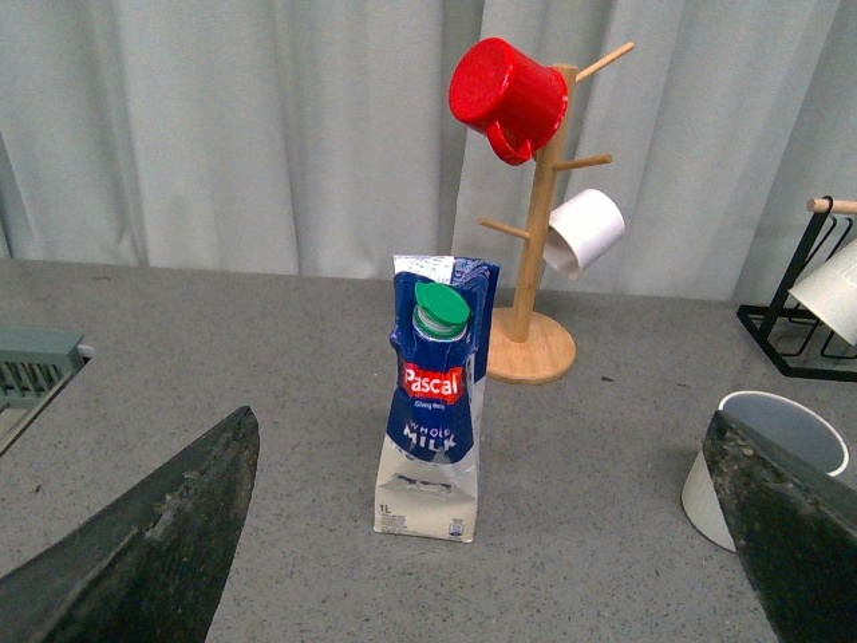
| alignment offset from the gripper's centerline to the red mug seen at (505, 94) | 2 inches to the right, 1 inch up. |
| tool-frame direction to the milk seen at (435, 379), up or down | It's down in the gripper's frame. |
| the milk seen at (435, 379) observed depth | 12 inches. |
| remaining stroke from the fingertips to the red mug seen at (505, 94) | 13 inches. |
